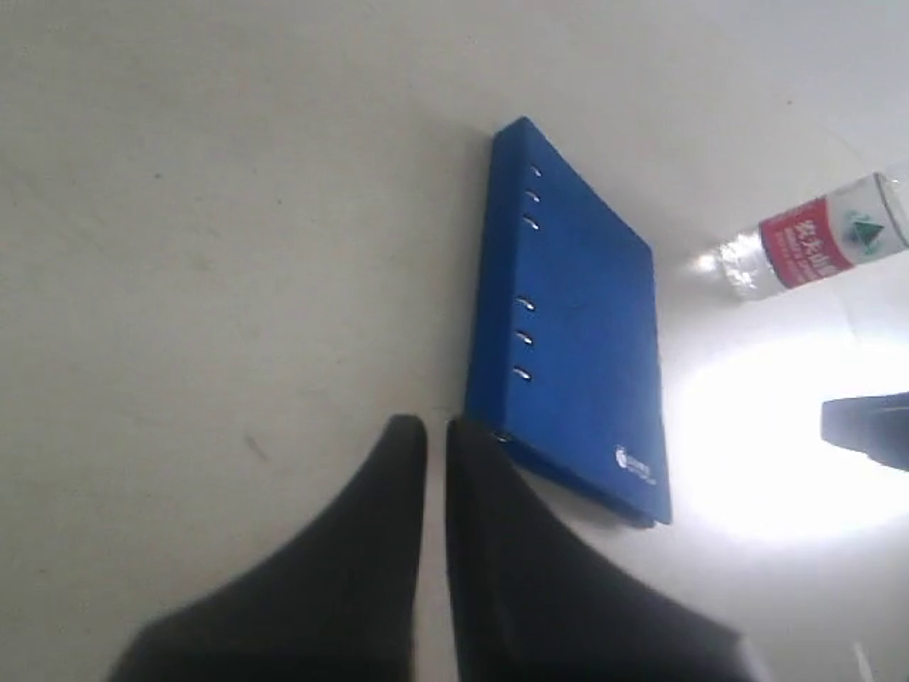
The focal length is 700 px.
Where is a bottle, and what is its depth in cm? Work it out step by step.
Position in the image: (854, 226)
Opposite edges: (799, 206), (825, 277)
Apparent span = √((825 − 799)² + (277 − 206)²) = 76 px
Actual span ≈ 5.8 cm
Depth = focal length × actual span ÷ apparent span = 700 × 5.8 ÷ 76 = 53.4 cm
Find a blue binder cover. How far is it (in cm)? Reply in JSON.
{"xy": [563, 382], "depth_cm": 32.8}
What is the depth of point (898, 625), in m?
0.557
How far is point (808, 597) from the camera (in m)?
0.468
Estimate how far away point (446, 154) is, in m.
0.371
